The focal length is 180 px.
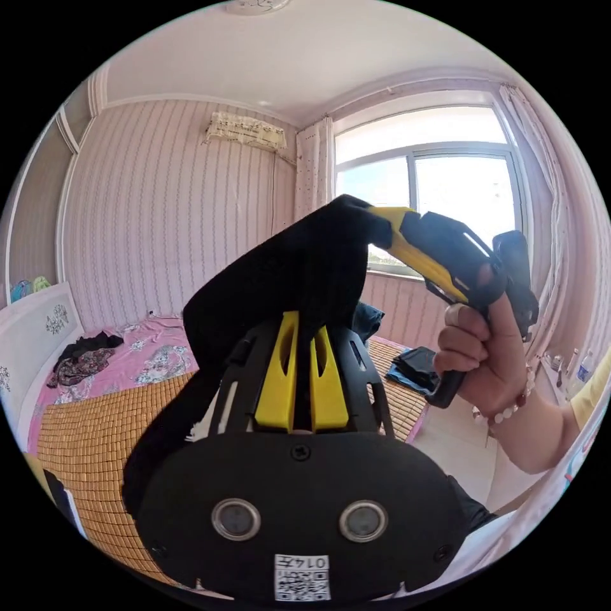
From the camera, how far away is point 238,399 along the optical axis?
6.5 centimetres

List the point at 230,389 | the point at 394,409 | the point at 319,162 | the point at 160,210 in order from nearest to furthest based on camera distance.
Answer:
the point at 230,389 < the point at 394,409 < the point at 160,210 < the point at 319,162

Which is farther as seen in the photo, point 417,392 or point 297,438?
point 417,392

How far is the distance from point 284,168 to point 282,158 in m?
0.159

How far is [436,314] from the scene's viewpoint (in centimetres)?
125.4

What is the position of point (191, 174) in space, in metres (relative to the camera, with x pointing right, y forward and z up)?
(-1.182, 1.260, 1.398)

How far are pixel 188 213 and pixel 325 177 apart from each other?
1502 millimetres

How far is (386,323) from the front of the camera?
1612mm

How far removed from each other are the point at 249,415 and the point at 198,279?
1.983 metres

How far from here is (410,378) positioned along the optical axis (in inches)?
27.12

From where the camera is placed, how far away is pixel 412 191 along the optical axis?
1.292 metres

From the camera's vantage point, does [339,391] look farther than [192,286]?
No

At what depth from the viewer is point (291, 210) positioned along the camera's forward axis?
2.116 metres

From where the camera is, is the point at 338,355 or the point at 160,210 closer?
the point at 338,355

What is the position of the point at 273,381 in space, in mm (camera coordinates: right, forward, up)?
(-15, 75, -30)

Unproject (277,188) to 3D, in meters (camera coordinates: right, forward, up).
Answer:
(-0.378, 1.915, 1.546)

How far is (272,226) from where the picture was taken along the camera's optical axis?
6.650 feet

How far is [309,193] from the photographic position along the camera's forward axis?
1844mm

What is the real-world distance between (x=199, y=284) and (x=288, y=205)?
1467mm

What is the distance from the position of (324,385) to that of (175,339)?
134.7cm

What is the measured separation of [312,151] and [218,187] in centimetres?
117.5

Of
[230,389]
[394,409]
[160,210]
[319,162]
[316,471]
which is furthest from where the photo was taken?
[319,162]

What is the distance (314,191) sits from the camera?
1.779 meters
